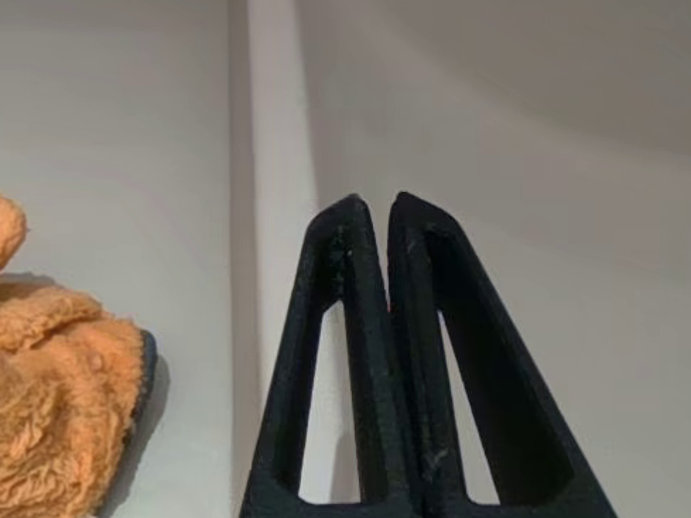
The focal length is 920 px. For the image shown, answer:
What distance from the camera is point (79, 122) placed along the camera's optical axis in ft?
1.092

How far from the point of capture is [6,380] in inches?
7.32

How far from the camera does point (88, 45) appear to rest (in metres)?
0.373

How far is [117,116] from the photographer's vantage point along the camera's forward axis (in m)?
0.338

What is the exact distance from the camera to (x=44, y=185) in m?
0.306

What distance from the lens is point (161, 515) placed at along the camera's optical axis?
21.7cm

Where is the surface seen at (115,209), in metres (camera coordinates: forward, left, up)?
(0.299, 0.076, 0.016)

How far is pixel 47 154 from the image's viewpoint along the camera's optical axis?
1.042 ft

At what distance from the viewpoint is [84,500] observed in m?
0.201

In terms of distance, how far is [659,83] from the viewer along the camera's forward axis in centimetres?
38.0

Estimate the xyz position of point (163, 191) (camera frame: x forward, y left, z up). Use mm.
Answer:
(307, 62, 23)
